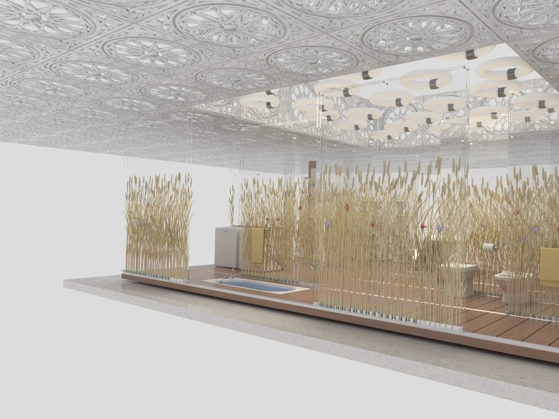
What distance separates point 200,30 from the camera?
448cm

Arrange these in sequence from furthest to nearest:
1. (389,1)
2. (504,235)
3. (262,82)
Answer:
(504,235), (262,82), (389,1)

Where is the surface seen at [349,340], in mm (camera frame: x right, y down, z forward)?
(715, 1339, 4936)

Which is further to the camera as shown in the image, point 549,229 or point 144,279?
point 144,279

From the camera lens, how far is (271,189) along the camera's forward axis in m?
8.05

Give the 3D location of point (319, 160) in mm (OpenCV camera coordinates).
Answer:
(479, -591, 5861)

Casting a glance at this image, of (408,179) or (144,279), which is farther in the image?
(144,279)

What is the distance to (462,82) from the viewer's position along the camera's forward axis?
15.6 feet

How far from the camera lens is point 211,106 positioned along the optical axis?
8.22 meters

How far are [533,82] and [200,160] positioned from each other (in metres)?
9.75

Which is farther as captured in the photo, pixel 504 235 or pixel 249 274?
pixel 249 274

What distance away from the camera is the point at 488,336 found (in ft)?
14.9

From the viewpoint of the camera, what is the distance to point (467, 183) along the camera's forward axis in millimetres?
4762

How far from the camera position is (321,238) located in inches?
229

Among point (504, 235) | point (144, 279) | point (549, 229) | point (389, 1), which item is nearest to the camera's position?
point (389, 1)

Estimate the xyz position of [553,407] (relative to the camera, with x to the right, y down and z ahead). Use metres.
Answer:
(2.02, 1.46, 3.57)

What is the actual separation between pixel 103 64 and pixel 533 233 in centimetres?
526

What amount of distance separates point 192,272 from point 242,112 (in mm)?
3063

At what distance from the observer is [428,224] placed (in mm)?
4938

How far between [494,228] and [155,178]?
5.32m

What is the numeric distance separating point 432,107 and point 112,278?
6.61 meters

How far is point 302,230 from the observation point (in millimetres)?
7598

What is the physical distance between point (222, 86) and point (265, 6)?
264 cm
